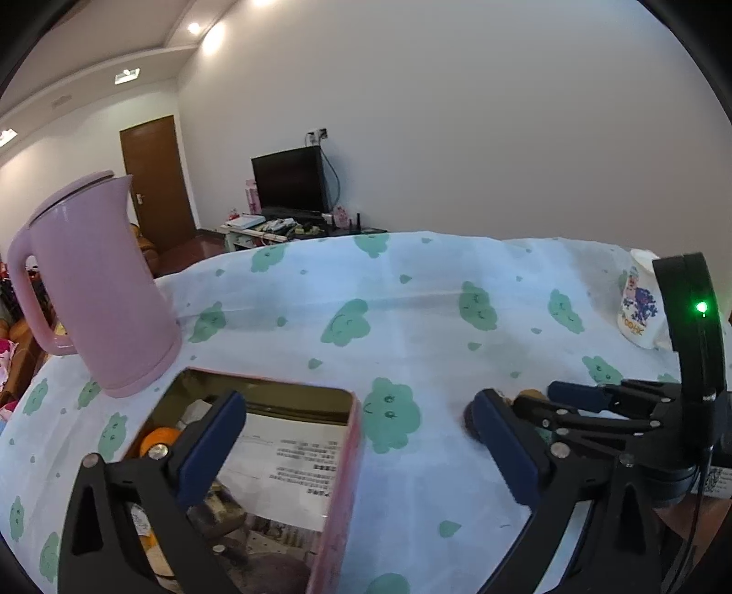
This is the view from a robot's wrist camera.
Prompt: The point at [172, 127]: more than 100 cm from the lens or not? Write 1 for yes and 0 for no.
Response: 1

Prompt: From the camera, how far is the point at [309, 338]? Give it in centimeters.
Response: It's roughly 28.5 cm from the lens.

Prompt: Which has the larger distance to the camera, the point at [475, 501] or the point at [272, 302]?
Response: the point at [272, 302]

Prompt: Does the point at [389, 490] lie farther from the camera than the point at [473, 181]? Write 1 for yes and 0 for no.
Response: 0

